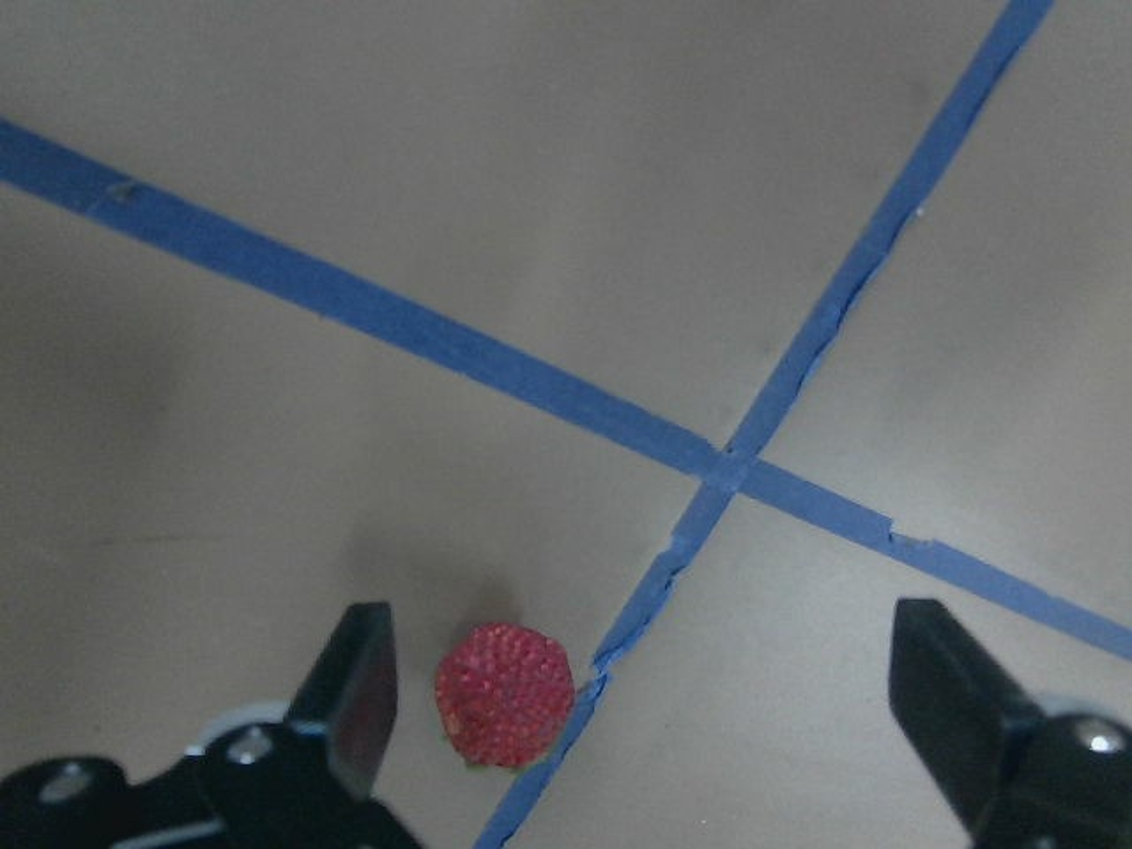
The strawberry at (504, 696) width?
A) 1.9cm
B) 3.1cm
B
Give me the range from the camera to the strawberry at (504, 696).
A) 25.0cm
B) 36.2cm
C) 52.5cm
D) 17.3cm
D
